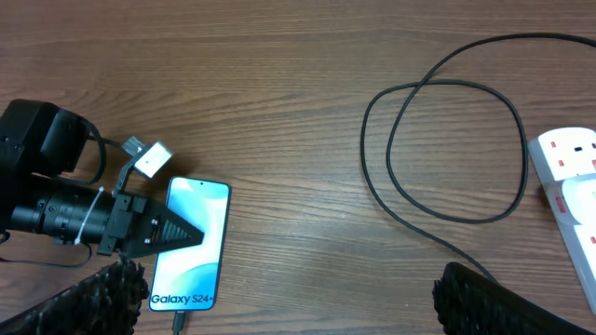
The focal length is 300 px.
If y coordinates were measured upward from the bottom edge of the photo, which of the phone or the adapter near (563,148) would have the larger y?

the adapter

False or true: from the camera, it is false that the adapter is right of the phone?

false

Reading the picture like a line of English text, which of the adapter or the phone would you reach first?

the phone

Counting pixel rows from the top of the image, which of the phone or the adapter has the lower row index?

the adapter

